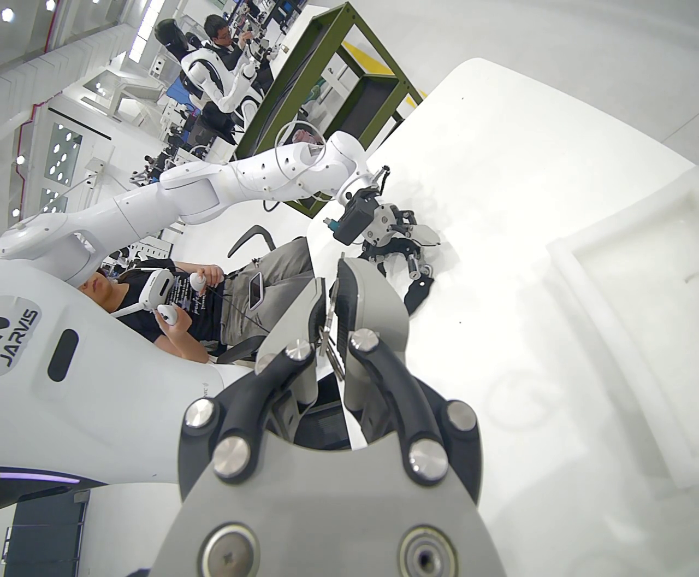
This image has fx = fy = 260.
Q: Using depth, how far is the spot at (207, 302) from the spot at (519, 58), in cm? Round it.
A: 174cm.
Q: Can you tell how far the spot at (61, 112) is from the camera, in cm? Round it.
A: 400cm.
Q: Need depth of the spot at (519, 58) from the camera. Answer in cm. Round it.
A: 108cm.
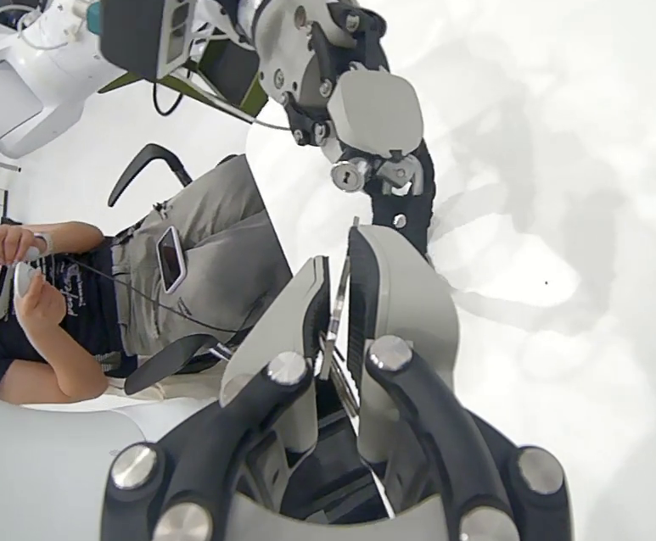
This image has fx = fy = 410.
Q: Using depth, how far is the keyhole at (347, 176) from the spot at (625, 354), in cm? Round it.
A: 27cm.
Q: Can you tell how far the keyhole at (347, 176) is from the camera, in cm? Round it.
A: 21cm.
Q: Need depth of the spot at (613, 332) from the camera. Answer in cm. Round it.
A: 31cm.
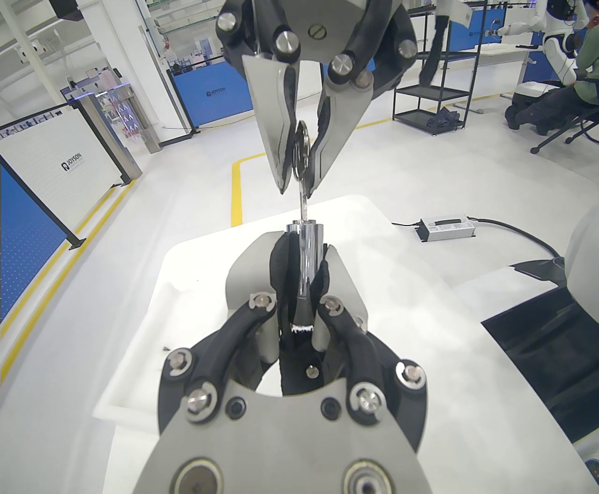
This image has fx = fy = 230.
Q: Using depth, how far is the lock at (306, 266) from the key at (302, 158), in cm? Round it.
A: 5cm.
Q: Can you tell how far the key at (302, 158) is from the camera, in cm? Round it.
A: 10cm.
Q: Need depth of the spot at (55, 157) from the camera. Answer in cm. Round it.
A: 214cm.
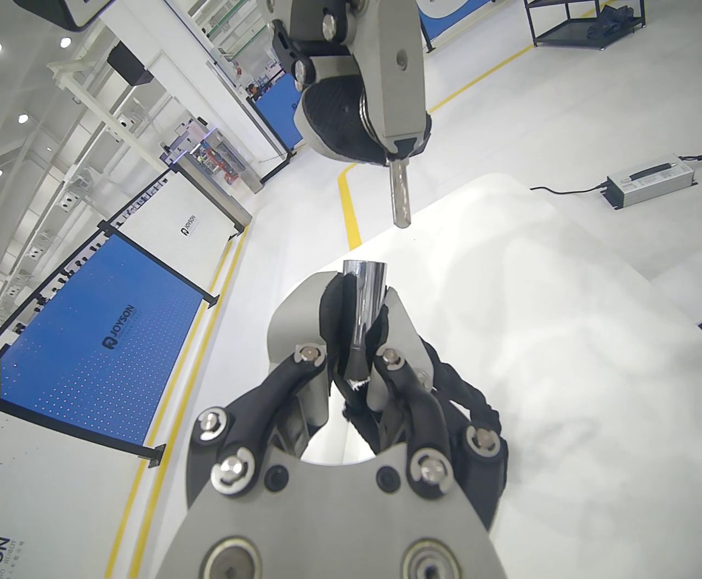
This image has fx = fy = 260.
Q: Using depth, how far is the key at (400, 192) from the lock at (364, 293), in cm? Round it.
A: 4cm.
Q: Can you tell how far the spot at (122, 448) is from the camera, in cm? Round it.
A: 160cm.
Q: Need depth of the lock at (364, 293) from the camera. Answer in cm. Round it.
A: 10cm.
